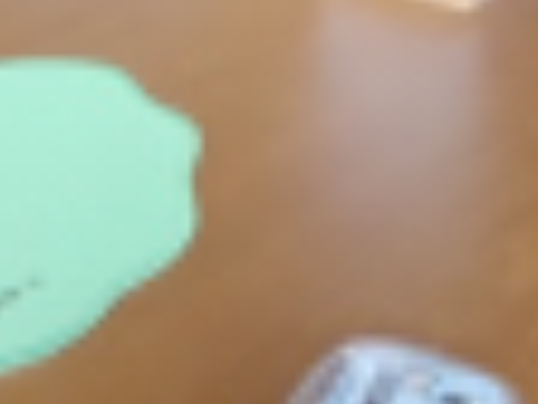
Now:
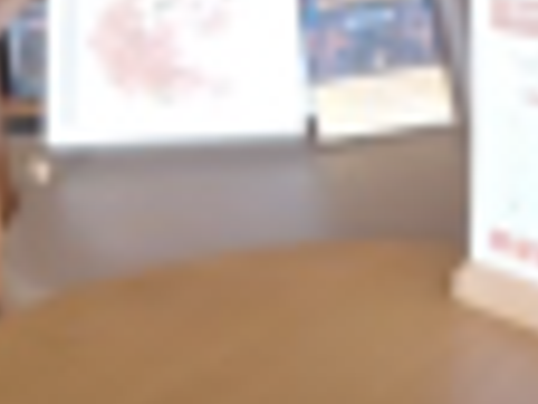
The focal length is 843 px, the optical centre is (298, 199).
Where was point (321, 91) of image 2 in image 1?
out of view
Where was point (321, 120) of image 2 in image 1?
out of view
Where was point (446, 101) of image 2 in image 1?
out of view
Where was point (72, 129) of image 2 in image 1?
out of view
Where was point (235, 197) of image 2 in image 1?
out of view
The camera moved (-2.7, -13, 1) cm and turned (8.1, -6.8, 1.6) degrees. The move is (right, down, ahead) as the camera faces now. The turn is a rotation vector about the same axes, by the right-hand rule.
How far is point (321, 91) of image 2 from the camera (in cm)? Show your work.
In image 1: out of view, so can't triangulate
Estimated depth ~ 94.2 cm
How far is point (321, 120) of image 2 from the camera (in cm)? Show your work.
In image 1: out of view, so can't triangulate
Estimated depth ~ 93.6 cm
